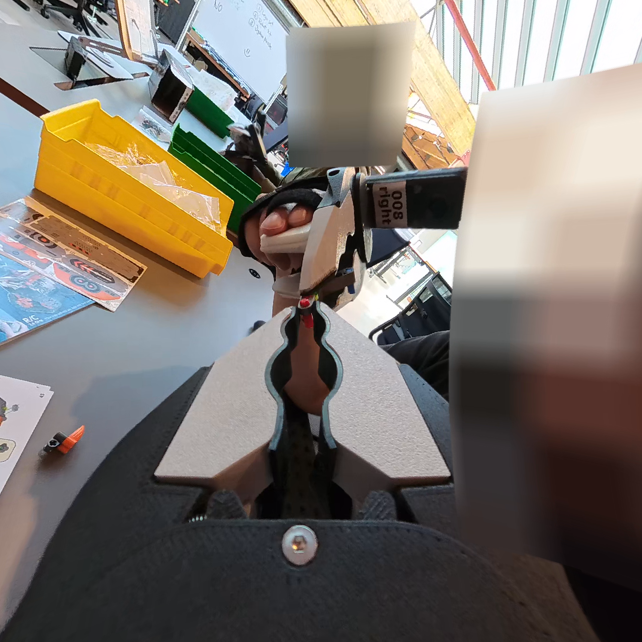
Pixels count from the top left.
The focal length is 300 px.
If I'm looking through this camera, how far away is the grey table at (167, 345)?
40.3 centimeters

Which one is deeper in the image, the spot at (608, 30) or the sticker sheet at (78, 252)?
the spot at (608, 30)

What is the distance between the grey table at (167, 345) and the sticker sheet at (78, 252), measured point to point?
17.4 centimeters

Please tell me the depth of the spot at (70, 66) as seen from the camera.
77.9 centimeters

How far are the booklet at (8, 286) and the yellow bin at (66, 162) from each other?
21.2 centimeters

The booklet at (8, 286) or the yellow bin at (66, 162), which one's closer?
the booklet

